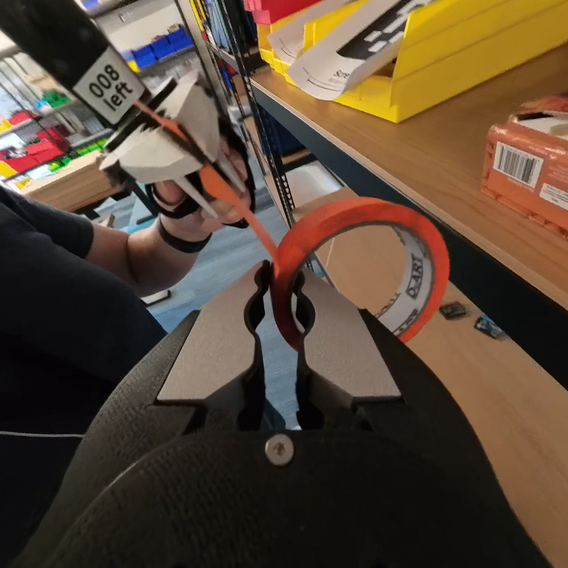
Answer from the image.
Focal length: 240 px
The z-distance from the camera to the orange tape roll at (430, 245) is 0.120 meters.
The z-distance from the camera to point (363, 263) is 0.843 meters.
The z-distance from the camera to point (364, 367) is 0.072 meters.
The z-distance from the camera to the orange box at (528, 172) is 0.153 meters.
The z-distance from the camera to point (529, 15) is 0.276 meters.
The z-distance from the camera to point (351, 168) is 0.331 meters.
